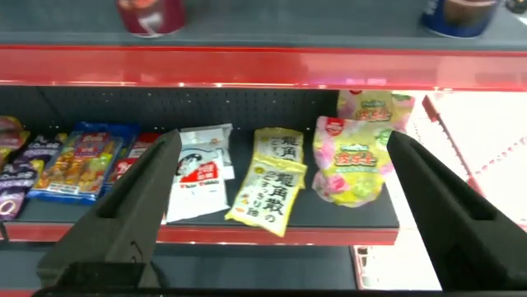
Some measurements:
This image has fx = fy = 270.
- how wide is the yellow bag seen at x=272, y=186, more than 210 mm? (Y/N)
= N.
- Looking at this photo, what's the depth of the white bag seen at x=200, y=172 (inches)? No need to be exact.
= 25
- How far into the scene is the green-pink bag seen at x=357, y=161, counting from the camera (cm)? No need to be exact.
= 55
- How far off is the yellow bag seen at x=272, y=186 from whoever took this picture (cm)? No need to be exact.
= 63
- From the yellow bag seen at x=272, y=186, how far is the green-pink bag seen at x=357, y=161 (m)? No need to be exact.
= 0.20
